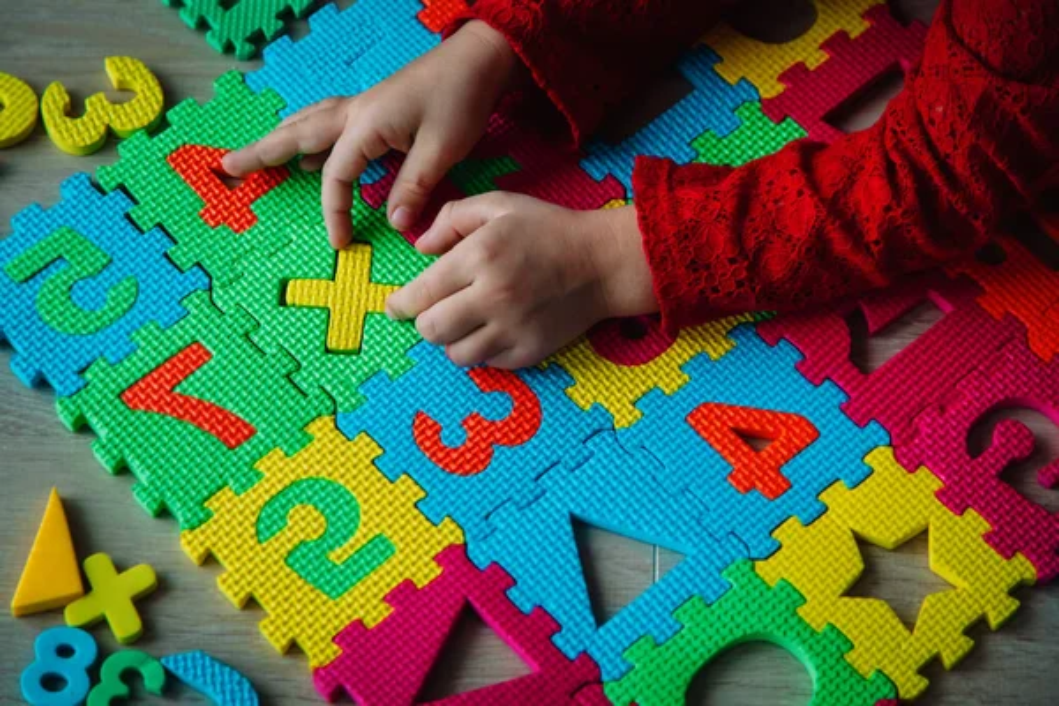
real length of the yellow triangle (centimeters) ... 5.1
width of the interlocking puzzle piece seen at column 613, row 510 in scene (centimeters) ... 10.0
the green puzzle piece seen at column 219, row 401 camera depth (centimeters) ... 83.6
the yellow puzzle piece seen at column 322, row 540 measured width (centimeters) ... 9.6
the green puzzle piece seen at column 219, row 401_width (centimeters) ... 9.4
lens-to-pink puzzle piece seen at column 906, row 366 distance (centimeters) ... 85.3
